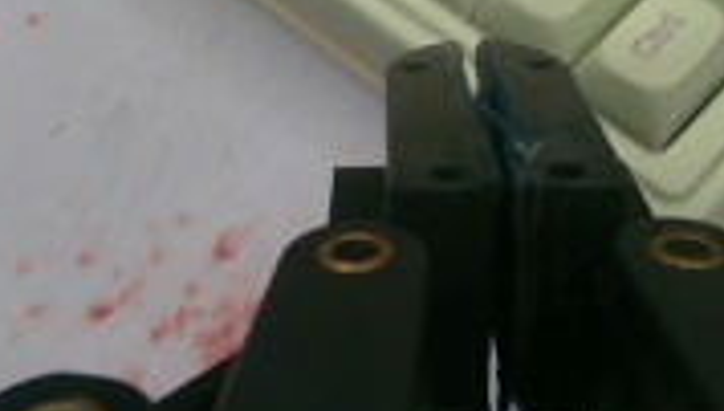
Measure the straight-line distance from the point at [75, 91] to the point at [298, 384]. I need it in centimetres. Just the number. 13.5
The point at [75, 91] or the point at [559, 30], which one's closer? point at [559, 30]
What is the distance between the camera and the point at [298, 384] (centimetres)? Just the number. 6.4
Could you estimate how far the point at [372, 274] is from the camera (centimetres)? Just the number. 7.6
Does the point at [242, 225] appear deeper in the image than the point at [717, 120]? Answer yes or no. yes
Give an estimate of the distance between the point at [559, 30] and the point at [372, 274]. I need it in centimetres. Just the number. 6.9
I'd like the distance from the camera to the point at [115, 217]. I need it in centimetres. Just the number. 16.7
